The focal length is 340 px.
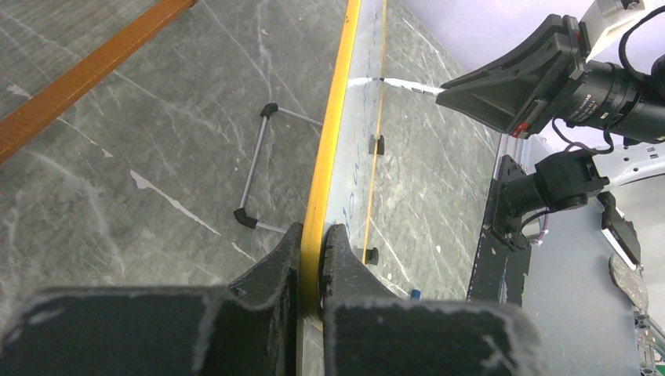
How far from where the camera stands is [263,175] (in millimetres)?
373

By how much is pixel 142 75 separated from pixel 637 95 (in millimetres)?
462

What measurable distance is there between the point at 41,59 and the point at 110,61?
51 mm

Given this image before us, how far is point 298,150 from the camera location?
1.343ft

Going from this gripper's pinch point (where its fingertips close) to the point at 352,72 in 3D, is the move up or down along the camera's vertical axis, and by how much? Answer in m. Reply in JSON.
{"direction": "up", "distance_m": 0.070}

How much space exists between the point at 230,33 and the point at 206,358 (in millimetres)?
450

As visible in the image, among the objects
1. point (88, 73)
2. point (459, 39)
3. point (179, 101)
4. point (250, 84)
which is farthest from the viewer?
point (459, 39)

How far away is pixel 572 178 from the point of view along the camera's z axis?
19.65 inches

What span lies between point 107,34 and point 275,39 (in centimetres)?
19.6

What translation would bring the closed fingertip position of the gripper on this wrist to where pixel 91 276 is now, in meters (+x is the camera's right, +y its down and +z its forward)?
(-0.182, 0.050, 0.113)

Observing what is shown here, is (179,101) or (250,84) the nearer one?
(179,101)

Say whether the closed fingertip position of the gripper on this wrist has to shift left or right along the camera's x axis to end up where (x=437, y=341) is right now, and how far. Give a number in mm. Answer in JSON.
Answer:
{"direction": "right", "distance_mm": 16}

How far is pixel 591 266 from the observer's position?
725 millimetres

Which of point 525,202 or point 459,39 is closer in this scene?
point 525,202

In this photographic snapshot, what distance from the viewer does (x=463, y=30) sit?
713mm

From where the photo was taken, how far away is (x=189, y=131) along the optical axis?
1.130 ft

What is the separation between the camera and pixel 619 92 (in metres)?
0.294

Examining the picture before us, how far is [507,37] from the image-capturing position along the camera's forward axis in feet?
2.264

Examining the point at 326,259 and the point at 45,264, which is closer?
the point at 326,259

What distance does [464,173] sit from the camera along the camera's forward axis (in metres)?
0.584

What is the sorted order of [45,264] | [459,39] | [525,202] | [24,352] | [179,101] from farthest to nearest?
1. [459,39]
2. [525,202]
3. [179,101]
4. [45,264]
5. [24,352]

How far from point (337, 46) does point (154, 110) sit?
0.298 metres

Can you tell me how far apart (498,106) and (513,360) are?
1.179 feet

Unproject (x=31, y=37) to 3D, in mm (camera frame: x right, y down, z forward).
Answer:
(-262, -133, 293)

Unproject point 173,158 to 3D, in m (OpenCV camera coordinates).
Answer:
(-0.153, -0.031, 0.327)

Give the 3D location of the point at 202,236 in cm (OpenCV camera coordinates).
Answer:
(-12.1, 4.3, 31.8)

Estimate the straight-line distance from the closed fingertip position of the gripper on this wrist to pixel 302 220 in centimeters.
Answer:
23.3
